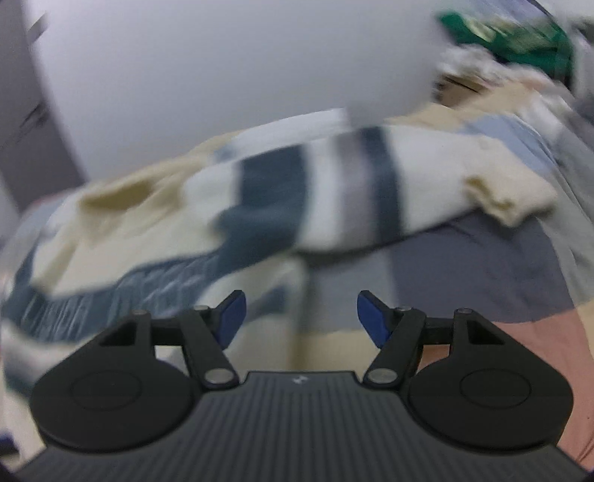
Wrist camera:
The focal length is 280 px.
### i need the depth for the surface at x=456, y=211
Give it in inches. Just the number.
9.5

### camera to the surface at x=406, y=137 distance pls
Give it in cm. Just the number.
29.2

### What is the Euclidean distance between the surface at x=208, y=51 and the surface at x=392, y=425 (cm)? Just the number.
111.9

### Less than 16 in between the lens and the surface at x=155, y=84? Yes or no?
No.

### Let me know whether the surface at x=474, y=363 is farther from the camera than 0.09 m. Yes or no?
No.

